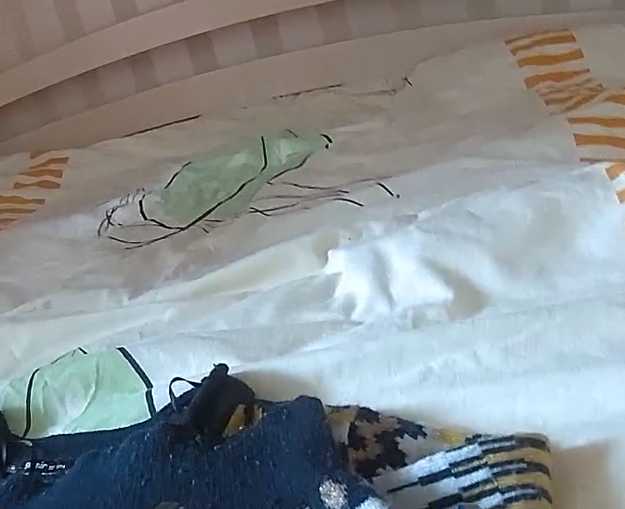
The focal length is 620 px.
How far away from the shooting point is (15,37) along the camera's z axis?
1.117 metres

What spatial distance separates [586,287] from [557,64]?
0.551m

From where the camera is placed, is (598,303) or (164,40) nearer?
(598,303)

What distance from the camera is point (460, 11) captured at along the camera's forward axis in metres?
0.955

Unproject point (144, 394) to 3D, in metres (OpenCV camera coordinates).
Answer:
(-0.093, 0.074, 0.327)

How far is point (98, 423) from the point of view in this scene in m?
0.320

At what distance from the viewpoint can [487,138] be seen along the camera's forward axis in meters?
0.585

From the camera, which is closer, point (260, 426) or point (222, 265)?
point (260, 426)

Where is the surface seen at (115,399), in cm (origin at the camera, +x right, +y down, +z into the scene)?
(-11.4, 8.0, 33.8)

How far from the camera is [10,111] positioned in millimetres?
1178

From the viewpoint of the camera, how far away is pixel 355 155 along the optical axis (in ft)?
2.098

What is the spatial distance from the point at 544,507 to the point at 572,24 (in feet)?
2.881

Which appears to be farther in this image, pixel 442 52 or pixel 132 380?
pixel 442 52

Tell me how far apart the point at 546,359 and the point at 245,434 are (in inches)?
5.46

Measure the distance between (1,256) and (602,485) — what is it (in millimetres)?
702

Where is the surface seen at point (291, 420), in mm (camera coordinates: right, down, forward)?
(-9, 67, 247)

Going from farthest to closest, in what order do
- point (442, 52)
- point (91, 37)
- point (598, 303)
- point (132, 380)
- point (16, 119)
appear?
point (16, 119) > point (91, 37) > point (442, 52) > point (132, 380) > point (598, 303)

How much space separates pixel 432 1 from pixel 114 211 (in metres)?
0.612

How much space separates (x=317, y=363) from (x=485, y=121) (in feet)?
1.498

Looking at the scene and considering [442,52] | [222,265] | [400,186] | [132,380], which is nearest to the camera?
[132,380]

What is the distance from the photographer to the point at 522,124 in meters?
0.621

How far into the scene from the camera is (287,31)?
1.029 m

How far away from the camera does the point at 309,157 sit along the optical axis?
0.673 meters
